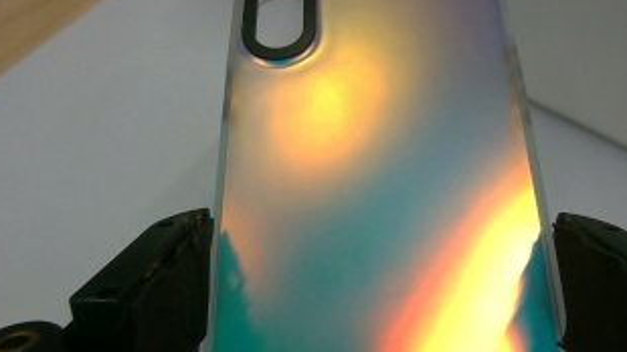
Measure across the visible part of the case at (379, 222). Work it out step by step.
Actual span ≈ 6.5 cm
Edge pixels: (217, 222), (549, 222)
Span in the image = 549 - 217 = 332 px
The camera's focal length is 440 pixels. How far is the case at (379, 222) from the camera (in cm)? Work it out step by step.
Depth = focal length * actual span / span in the image = 440 * 6.5 / 332 = 8.6 cm
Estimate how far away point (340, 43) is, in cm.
10.1
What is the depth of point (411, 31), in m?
0.102
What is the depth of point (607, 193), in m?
0.192
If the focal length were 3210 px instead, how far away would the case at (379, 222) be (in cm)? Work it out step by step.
Depth = focal length * actual span / span in the image = 3210 * 6.5 / 332 = 62.8 cm
